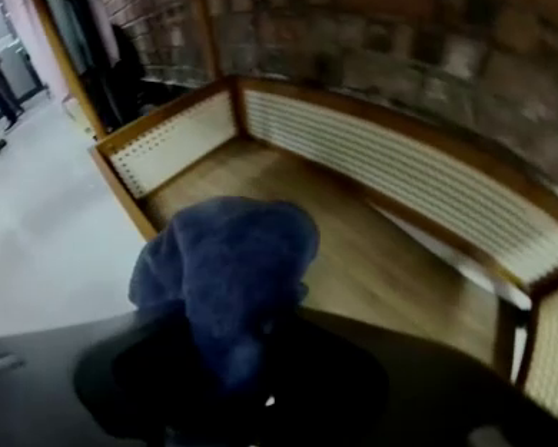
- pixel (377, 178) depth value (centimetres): 30.2
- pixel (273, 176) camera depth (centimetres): 36.4
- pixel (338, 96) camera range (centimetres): 26.5
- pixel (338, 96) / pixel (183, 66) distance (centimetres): 47.8
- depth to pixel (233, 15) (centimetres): 29.8
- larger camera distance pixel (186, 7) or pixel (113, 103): pixel (113, 103)
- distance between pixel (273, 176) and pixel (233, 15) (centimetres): 33.1
